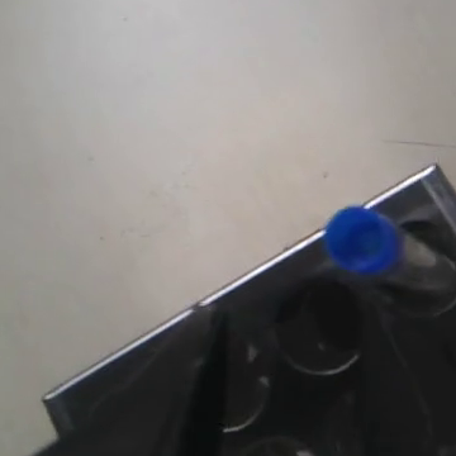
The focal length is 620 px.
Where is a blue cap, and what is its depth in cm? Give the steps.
Position in the image: (362, 240)
Edges: (324, 240), (399, 240)
Size in the image = 399 - 324 = 75 px
Actual size ~ 1.3 cm
Distance from the camera = focal length * actual size / size in the image = 620 * 1.3 / 75 = 10.7 cm
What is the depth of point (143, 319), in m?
0.24
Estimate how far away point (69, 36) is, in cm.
26.8
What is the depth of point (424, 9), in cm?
24.2
